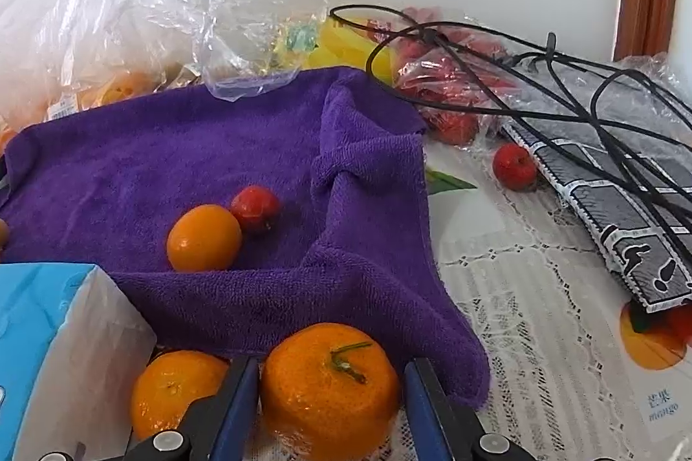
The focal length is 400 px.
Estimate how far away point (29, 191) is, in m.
0.272
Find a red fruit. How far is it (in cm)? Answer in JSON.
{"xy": [515, 171], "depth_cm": 20.7}
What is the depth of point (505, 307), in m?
0.160
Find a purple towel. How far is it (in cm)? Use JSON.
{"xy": [102, 182], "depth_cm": 25.8}
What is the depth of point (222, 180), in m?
0.238
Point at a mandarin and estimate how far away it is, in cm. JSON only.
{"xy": [328, 390], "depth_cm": 9.7}
